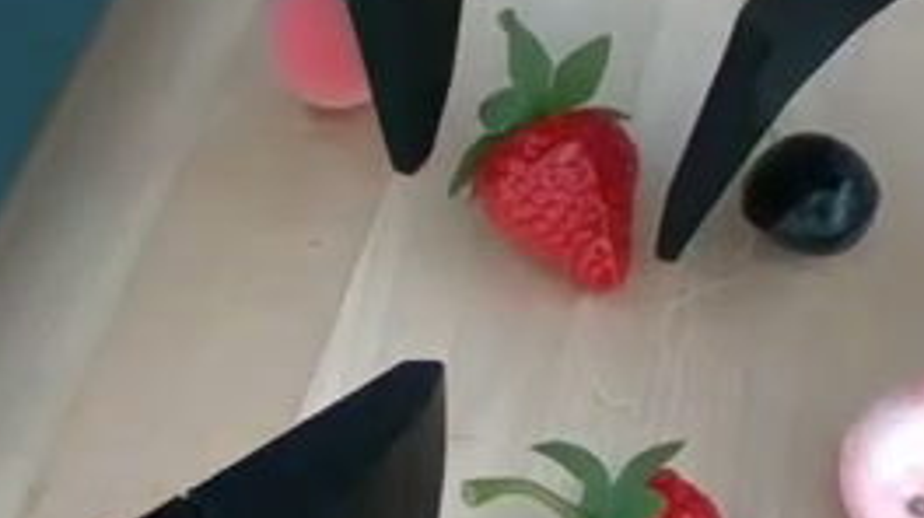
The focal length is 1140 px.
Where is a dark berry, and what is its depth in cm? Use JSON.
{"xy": [806, 194], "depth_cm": 21.1}
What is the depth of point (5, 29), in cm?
23.3
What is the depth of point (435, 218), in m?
0.24
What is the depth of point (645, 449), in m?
0.19
